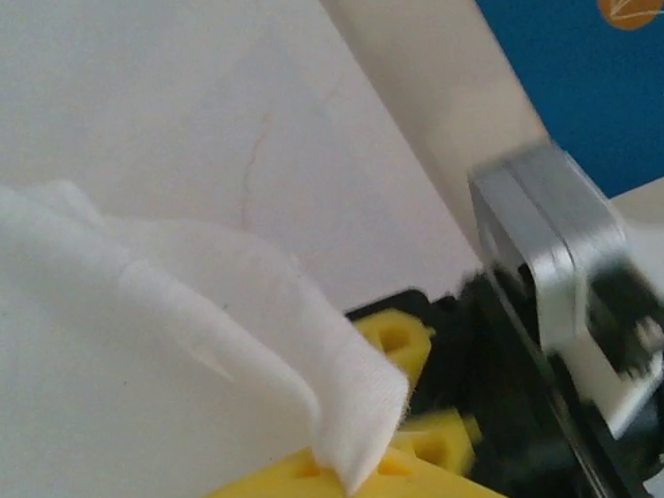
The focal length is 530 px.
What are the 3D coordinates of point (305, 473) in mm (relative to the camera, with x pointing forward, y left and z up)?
(78, 4, -34)

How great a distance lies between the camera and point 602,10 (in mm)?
547

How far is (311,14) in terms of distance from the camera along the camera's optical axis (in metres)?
0.59

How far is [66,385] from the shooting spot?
27.6 cm

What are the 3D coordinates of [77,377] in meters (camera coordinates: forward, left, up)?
(0.281, 0.136, -0.069)

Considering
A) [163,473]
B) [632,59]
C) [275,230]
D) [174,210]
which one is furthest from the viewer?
[632,59]

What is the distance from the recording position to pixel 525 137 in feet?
2.09

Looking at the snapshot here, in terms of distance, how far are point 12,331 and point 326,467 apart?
250mm

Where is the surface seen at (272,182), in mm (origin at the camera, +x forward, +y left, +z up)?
(450, 50, 56)

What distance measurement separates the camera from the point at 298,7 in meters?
0.58

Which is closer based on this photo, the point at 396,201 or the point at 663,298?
the point at 663,298

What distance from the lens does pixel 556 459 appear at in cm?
14.4

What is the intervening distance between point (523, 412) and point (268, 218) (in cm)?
30.7

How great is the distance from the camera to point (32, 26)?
34.6cm

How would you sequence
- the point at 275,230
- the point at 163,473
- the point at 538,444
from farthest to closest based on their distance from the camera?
1. the point at 275,230
2. the point at 163,473
3. the point at 538,444

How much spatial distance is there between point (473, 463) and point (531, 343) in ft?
0.14

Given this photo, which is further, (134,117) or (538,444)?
(134,117)

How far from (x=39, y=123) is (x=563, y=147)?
54.2 centimetres

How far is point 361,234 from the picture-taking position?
0.51 m

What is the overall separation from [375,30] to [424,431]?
0.61 meters

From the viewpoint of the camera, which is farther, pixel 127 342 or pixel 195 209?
pixel 195 209

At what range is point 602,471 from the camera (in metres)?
0.14
